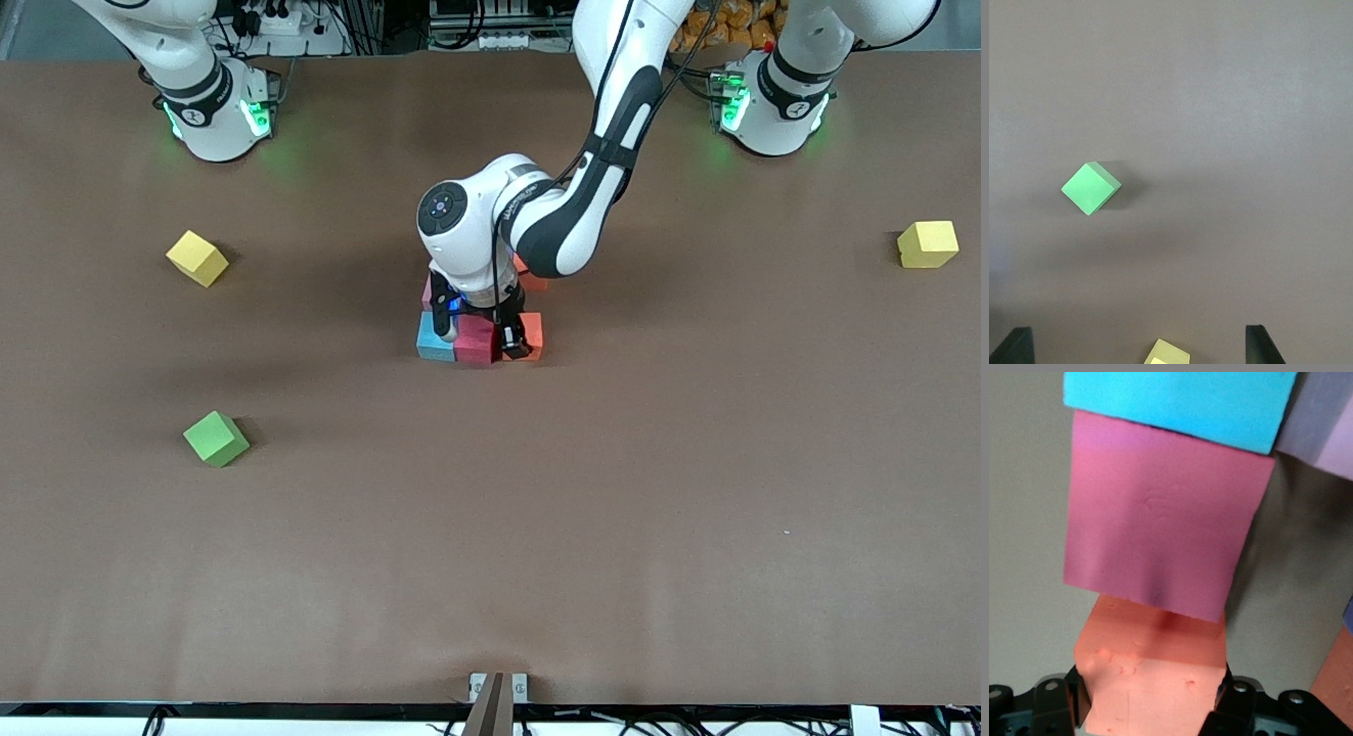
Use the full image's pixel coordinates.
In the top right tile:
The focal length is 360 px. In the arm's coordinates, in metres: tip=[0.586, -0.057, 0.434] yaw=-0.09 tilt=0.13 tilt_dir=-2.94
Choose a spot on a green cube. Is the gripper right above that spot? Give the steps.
Green cube: pixel (1091, 187)
Going straight down, the gripper lands at: (1187, 196)
Error right in the image ≈ -0.142 m
Error up in the image ≈ 0.021 m
Image right, in the arm's axes = (cos(yaw), sin(yaw)) = (cos(-0.09), sin(-0.09)) = (0.996, -0.090)
Image up, in the arm's axes = (-sin(yaw), cos(yaw)) = (0.090, 0.996)
Move = error right × image right + error up × image up = -0.142 × (0.996, -0.090) + 0.021 × (0.090, 0.996) = (-0.140, 0.034) m
New position = tip + move = (0.586, -0.057) + (-0.140, 0.034) = (0.446, -0.023) m
Length of the move = √((-0.140)² + 0.034²) = 0.144 m
Lined up (within 0.02 m)? 0.144 ≥ 0.02, so no
